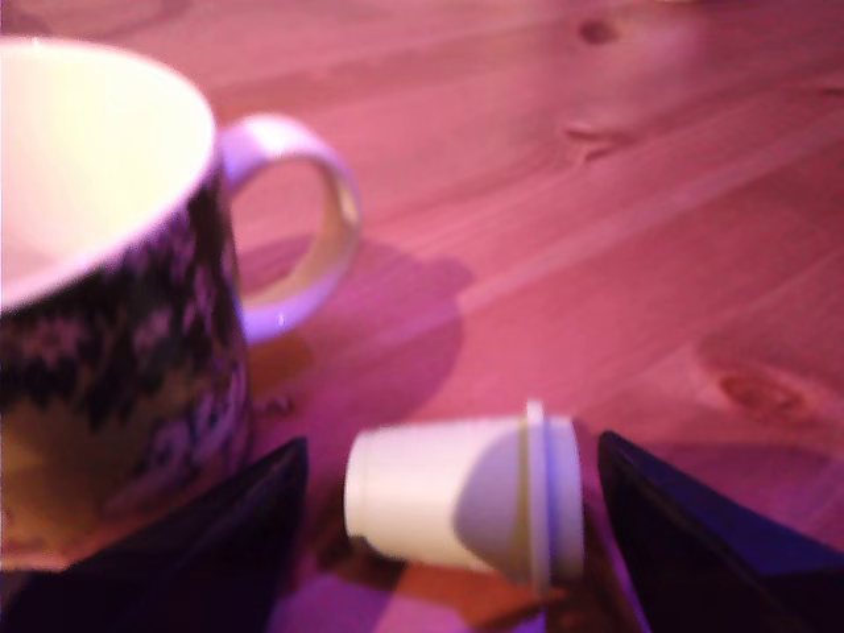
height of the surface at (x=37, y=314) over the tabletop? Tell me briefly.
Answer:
The surface at (x=37, y=314) is 7.6 centimeters above the tabletop.
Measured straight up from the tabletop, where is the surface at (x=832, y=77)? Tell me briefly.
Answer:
Relative to the tabletop, the height of the surface at (x=832, y=77) is 0.0 centimeters.
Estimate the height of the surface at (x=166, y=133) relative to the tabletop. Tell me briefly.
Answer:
Relative to the tabletop, the height of the surface at (x=166, y=133) is 7.2 centimeters.
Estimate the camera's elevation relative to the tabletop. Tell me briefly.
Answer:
The camera is 12.6 centimeters above the tabletop.
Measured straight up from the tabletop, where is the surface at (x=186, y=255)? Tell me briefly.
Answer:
Relative to the tabletop, the height of the surface at (x=186, y=255) is 7.2 centimeters.
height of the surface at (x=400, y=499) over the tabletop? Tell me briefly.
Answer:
Measured up from the tabletop, the surface at (x=400, y=499) is at 2.4 centimeters.
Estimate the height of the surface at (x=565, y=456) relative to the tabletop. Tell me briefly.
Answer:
Relative to the tabletop, the height of the surface at (x=565, y=456) is 3.3 centimeters.
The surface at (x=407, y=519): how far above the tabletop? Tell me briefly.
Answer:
The surface at (x=407, y=519) is 2.1 centimeters above the tabletop.
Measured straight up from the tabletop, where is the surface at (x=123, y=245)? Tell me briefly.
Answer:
Measured up from the tabletop, the surface at (x=123, y=245) is at 7.9 centimeters.
